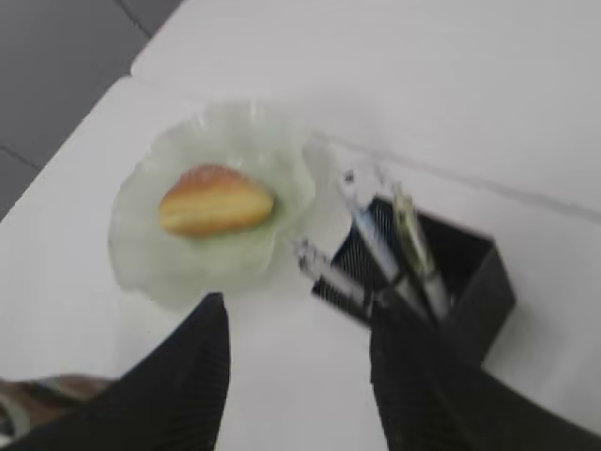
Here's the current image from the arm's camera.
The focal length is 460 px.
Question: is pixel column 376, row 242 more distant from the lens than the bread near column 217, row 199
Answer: No

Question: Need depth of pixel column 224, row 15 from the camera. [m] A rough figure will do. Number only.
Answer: 0.66

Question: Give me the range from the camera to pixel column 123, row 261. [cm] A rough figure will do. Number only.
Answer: 43

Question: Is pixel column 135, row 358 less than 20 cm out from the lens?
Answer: No

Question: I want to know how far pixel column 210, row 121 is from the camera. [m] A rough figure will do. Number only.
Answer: 0.47

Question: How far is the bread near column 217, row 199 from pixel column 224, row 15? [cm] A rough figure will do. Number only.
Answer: 38

